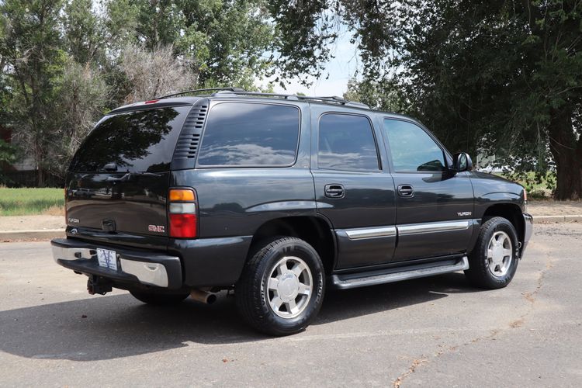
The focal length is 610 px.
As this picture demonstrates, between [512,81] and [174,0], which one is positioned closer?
[512,81]

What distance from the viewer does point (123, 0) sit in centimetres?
3969

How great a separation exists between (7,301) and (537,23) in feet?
47.8

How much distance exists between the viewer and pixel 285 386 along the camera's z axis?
3852 millimetres

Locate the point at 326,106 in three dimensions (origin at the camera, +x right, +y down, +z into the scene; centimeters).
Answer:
(33, -82, 572)

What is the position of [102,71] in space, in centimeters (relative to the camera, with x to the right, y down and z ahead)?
(-1196, -781, 3888)

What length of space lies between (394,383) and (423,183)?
2.72 meters

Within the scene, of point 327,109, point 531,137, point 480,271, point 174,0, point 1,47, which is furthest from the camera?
point 174,0

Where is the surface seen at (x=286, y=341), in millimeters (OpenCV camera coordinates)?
(-34, 1182, 4891)

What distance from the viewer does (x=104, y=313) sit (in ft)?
19.2

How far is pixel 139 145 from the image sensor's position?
16.5 ft

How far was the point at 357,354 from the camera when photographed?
4543 millimetres

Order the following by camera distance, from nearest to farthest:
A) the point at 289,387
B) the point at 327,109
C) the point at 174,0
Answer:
the point at 289,387
the point at 327,109
the point at 174,0

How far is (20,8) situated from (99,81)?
6.20m

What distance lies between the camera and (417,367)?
167 inches

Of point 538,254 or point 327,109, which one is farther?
point 538,254

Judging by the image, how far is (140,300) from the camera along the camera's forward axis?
6188mm

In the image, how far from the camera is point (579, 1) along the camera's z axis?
55.8 feet

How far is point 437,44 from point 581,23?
4880 mm

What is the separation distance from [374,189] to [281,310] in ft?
4.77

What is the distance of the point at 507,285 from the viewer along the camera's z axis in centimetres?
713

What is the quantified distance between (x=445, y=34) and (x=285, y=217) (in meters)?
16.1

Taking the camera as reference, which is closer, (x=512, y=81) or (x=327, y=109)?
(x=327, y=109)
